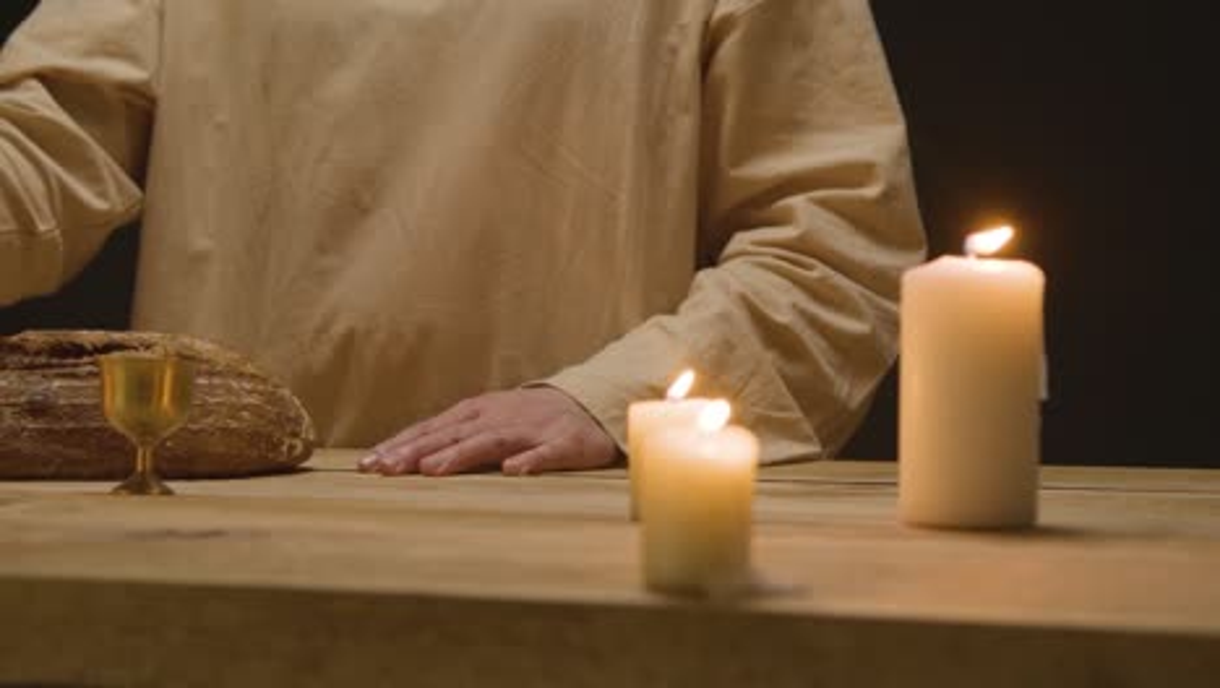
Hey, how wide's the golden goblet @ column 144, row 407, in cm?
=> 5.1 cm.
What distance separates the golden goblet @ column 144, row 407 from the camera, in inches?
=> 56.0 in.
